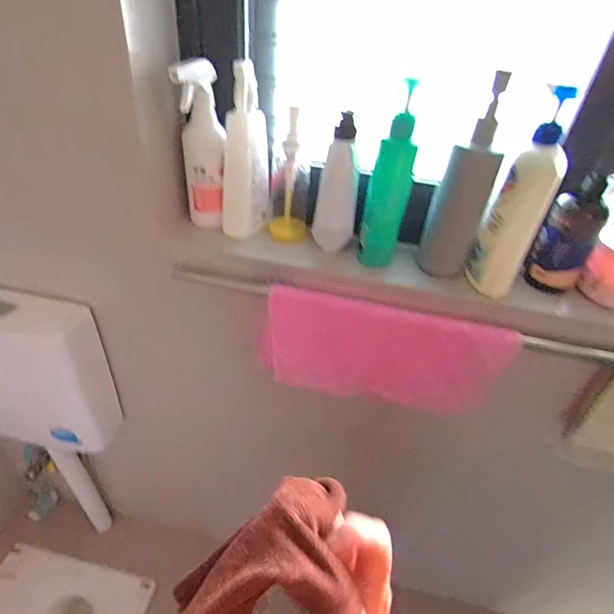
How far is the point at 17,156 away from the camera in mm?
725

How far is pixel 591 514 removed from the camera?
0.858 m

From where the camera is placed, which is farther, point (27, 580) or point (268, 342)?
point (27, 580)

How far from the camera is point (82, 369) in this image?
77.6 centimetres

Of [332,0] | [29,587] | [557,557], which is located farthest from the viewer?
[29,587]

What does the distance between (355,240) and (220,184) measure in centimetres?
22.3

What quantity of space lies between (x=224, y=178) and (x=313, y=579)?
537mm

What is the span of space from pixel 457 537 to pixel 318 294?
872 mm

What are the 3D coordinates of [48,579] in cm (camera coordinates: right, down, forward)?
(-77.9, 82.3, 122.8)

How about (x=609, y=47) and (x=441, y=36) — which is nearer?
(x=609, y=47)

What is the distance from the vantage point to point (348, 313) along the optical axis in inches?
24.86

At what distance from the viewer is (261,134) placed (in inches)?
23.16

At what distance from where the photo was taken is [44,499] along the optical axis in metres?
1.268

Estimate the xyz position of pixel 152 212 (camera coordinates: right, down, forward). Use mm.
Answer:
(-233, -143, 613)

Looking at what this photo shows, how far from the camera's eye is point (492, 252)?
582mm

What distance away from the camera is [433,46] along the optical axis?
2.041 ft

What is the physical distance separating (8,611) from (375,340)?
135.3cm

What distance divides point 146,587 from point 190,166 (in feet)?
3.886

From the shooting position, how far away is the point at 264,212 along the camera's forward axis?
667mm

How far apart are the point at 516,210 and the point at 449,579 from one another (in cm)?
113.6

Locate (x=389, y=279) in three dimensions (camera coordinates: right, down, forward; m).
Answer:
(0.130, -0.043, 0.636)

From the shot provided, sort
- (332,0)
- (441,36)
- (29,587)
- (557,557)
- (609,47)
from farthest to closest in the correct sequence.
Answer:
(29,587) > (557,557) > (332,0) > (441,36) > (609,47)

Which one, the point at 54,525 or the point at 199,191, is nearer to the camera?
the point at 199,191
